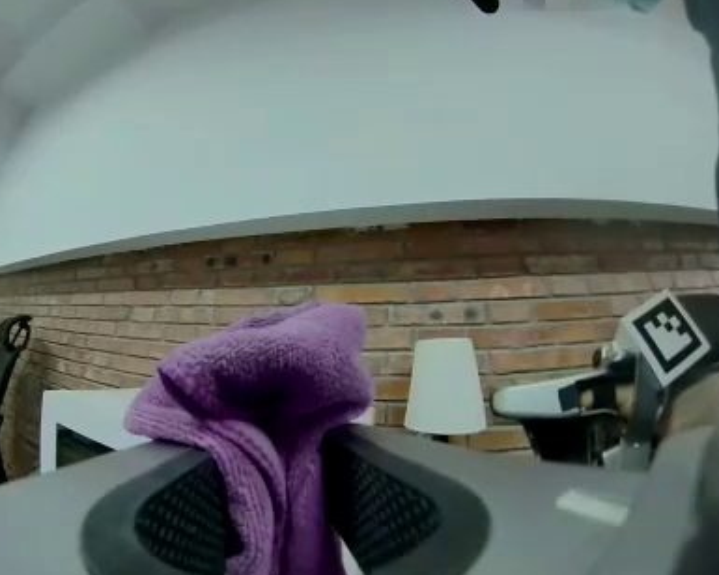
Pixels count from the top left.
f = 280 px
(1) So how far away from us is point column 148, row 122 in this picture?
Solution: 83.8 centimeters
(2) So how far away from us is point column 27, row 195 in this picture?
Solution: 86.3 centimeters
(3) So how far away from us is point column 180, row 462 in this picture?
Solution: 6.2 centimeters
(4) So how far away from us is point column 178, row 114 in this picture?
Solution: 82.2 centimeters
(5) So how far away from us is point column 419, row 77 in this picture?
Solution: 75.6 centimeters
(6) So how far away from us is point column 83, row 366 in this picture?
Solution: 72.1 centimeters
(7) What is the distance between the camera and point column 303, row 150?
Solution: 71.1 centimeters
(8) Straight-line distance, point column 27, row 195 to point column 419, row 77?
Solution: 208.4 centimeters
